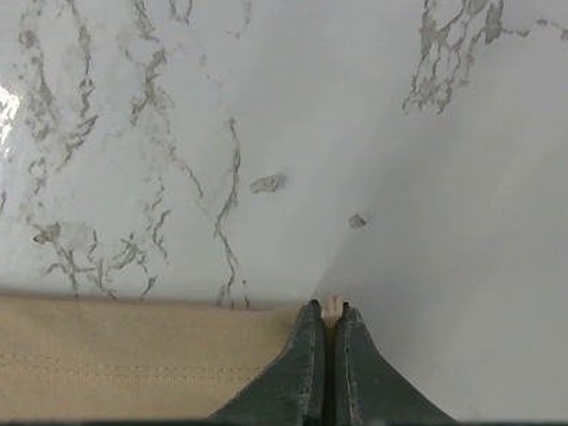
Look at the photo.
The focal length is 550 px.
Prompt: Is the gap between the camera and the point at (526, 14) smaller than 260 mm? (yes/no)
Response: yes

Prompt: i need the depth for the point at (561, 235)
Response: approximately 154 mm

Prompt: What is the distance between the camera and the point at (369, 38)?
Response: approximately 139 mm

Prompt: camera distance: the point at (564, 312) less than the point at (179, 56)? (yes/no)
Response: no

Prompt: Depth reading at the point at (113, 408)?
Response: approximately 152 mm

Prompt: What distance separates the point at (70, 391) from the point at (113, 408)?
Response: approximately 12 mm

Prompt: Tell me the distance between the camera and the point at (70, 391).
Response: approximately 150 mm

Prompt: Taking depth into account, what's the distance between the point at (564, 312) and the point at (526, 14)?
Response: approximately 88 mm

